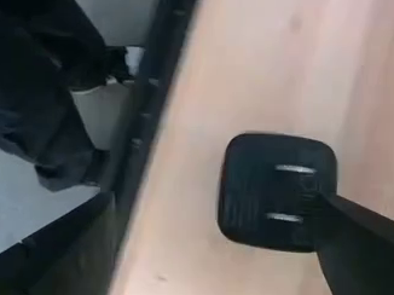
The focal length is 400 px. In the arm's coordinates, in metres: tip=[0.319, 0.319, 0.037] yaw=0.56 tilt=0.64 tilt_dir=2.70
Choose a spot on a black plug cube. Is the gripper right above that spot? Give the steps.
Black plug cube: at (276, 191)
Spot straight below the gripper: (229, 213)
Gap right in the image ≈ 0.014 m
Gap up in the image ≈ 0.007 m
Image right, in the arm's axes = (cos(yaw), sin(yaw)) = (cos(0.56), sin(0.56)) = (0.847, 0.531)
Image up, in the arm's axes = (-sin(yaw), cos(yaw)) = (-0.531, 0.847)
Move = gap right * image right + gap up * image up = 0.014 * (0.847, 0.531) + 0.007 * (-0.531, 0.847) = (0.008, 0.013) m
Target = tip + move = (0.319, 0.319) + (0.008, 0.013) = (0.327, 0.332) m
Distance to move = sqrt(0.008^2 + 0.013^2) = 0.015 m
Lined up (within 0.02 m)? 0.015 < 0.02, so yes
